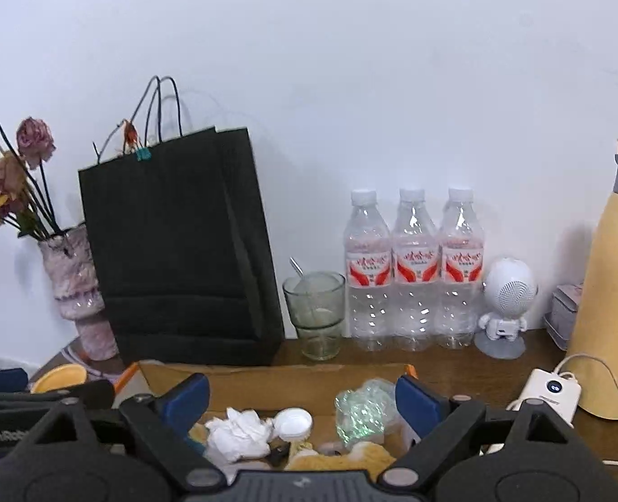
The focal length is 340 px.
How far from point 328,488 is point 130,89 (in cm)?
58.5

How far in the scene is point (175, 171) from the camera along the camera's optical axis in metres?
0.367

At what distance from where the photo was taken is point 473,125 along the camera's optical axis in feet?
1.275

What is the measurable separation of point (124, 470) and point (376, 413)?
27.7 centimetres

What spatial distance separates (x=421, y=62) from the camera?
37.5cm

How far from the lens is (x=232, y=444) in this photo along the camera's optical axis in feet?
0.926

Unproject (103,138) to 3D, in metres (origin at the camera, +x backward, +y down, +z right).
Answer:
(-0.481, -0.207, -0.350)

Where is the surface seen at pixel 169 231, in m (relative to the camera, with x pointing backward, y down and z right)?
(-0.390, -0.027, -0.171)

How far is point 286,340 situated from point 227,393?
0.175 metres

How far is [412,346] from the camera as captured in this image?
0.452 metres

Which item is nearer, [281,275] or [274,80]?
[274,80]

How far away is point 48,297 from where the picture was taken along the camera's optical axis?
2.067 ft

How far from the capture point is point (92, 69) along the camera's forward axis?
17.39 inches

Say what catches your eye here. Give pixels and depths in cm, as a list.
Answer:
- smooth dark wood table [475,371]: 38.4 cm
- bottles [414,272]: 40.9 cm
- white wall [348,87]: 40.4 cm

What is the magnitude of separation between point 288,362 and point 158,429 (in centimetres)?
41.3

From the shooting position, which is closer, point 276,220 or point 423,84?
point 423,84

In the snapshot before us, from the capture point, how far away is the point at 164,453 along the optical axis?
55 millimetres

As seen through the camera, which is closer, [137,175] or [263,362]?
[137,175]
